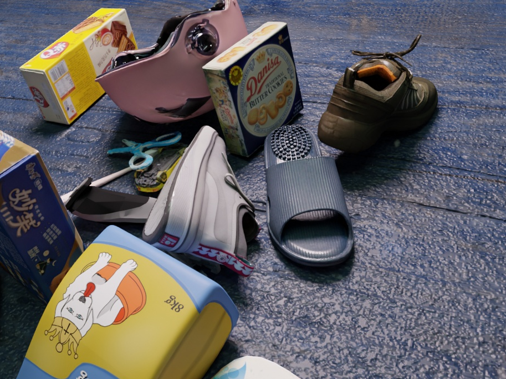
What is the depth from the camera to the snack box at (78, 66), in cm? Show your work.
Edge pixels: (35, 102), (132, 30)
Physical size across the line of sight ≈ 22.0 cm
Size in pixels = √((132 - 35)² + (102 - 30)²) = 121 px
Focal length ≈ 510 px
Distance from the camera = focal length · physical size / size in pixels = 510 · 22.0 / 121 = 92.7 cm
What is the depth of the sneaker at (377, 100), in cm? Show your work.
Edge pixels: (317, 128), (437, 93)
Physical size across the line of sight ≈ 17.2 cm
Size in pixels = √((437 - 317)² + (128 - 93)²) = 125 px
Distance from the camera = focal length · physical size / size in pixels = 510 · 17.2 / 125 = 70.2 cm
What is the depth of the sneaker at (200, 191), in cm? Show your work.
Edge pixels: (210, 126), (170, 252)
Physical size across the line of sight ≈ 16.7 cm
Size in pixels = √((210 - 170)² + (252 - 126)²) = 132 px
Distance from the camera = focal length · physical size / size in pixels = 510 · 16.7 / 132 = 64.5 cm
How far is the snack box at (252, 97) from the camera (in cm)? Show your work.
Edge pixels: (283, 22), (235, 154)
Physical size across the line of sight ≈ 20.6 cm
Size in pixels = √((283 - 235)² + (154 - 22)²) = 140 px
Distance from the camera = focal length · physical size / size in pixels = 510 · 20.6 / 140 = 75.0 cm
